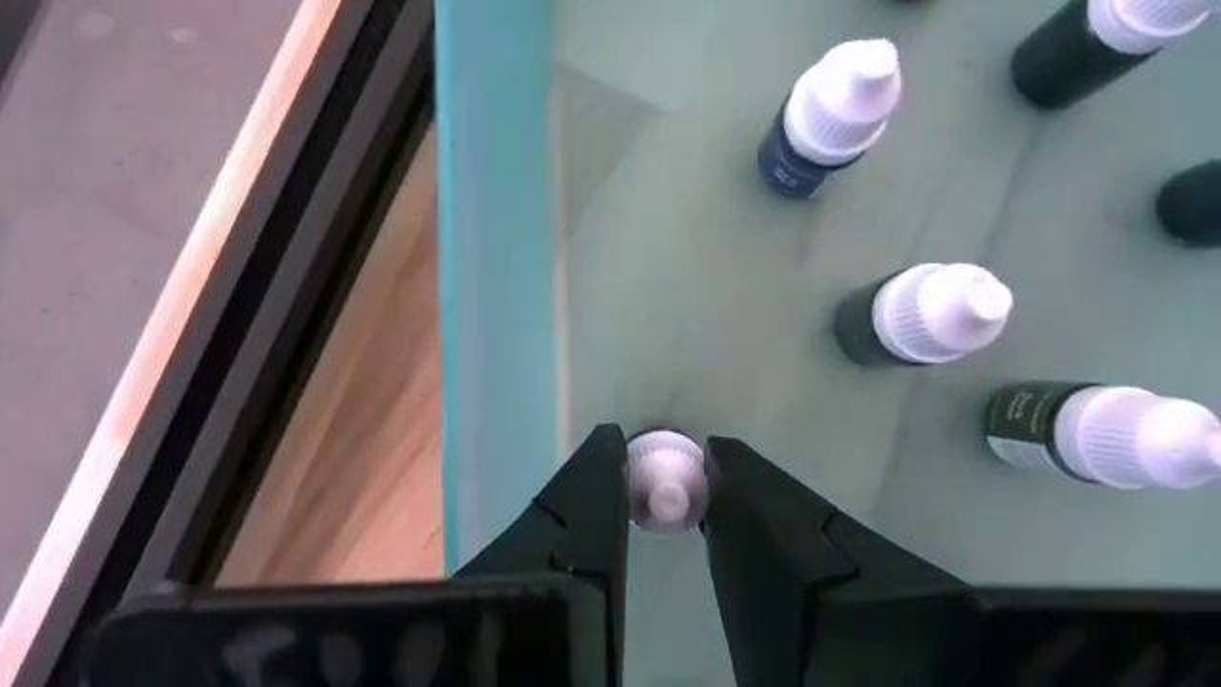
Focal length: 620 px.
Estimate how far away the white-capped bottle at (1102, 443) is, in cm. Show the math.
Physical span ≈ 1.7 cm
Opposite edges: (1099, 484), (1107, 385)
Span in the image = sqrt((1107 - 1099)^2 + (484 - 385)^2) = 99 px
Depth = focal length * physical span / span in the image = 620 * 1.7 / 99 = 10.6 cm
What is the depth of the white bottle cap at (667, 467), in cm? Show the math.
Physical span ≈ 1.6 cm
Opposite edges: (667, 432), (667, 531)
Span in the image = 531 - 432 = 99 px
Depth = focal length * physical span / span in the image = 620 * 1.6 / 99 = 10.0 cm
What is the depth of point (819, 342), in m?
0.139
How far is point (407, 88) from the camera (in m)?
0.139
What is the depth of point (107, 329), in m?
0.840
